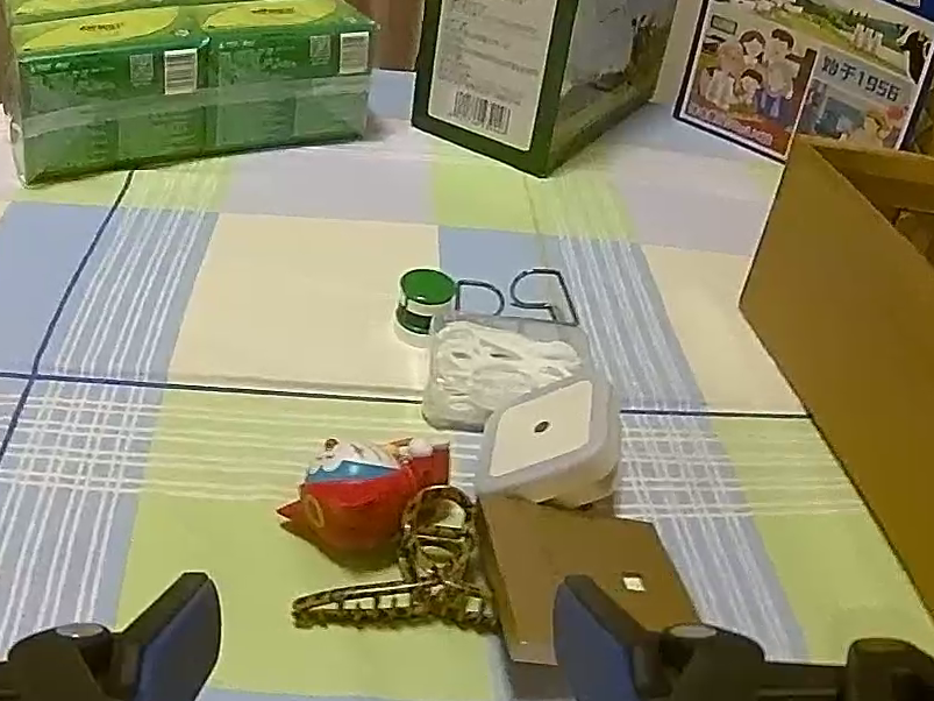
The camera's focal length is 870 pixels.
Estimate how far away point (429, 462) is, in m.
0.362
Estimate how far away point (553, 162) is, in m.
0.652
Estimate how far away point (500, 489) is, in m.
0.366
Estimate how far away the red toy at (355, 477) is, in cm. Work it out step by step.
Physical size ~ 4.0 cm
Edge pixels: (321, 454), (404, 510)
Size in pixels = sqrt((404 - 321)**2 + (510 - 454)**2) = 100 px
Distance = focal length * physical size / size in pixels = 870 * 4.0 / 100 = 34.8 cm
